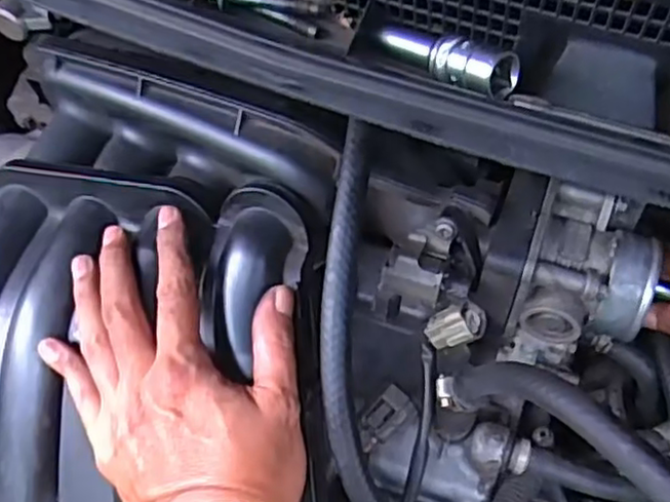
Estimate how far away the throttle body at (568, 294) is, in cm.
39.5
